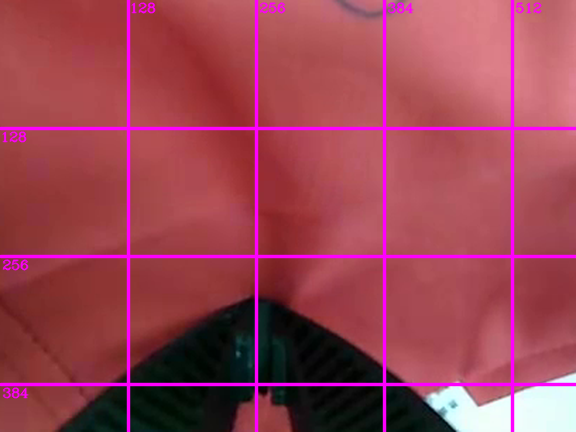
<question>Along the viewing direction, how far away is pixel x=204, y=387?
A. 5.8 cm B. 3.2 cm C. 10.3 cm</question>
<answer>C</answer>
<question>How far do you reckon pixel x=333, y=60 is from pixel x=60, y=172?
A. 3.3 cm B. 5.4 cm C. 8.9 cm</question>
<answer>B</answer>
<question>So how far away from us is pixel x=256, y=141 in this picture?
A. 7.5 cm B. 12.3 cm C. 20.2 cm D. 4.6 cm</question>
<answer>B</answer>
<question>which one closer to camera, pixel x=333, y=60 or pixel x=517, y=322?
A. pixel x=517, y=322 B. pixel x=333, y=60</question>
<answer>B</answer>
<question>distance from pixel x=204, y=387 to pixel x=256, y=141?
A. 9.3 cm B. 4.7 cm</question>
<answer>B</answer>
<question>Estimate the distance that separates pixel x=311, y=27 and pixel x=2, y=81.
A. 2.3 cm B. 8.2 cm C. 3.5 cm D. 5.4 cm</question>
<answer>D</answer>
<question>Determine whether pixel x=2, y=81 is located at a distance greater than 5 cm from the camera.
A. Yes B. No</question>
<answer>A</answer>
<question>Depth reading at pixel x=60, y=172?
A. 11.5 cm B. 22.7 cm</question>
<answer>A</answer>
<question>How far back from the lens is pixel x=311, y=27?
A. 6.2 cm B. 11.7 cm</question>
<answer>B</answer>
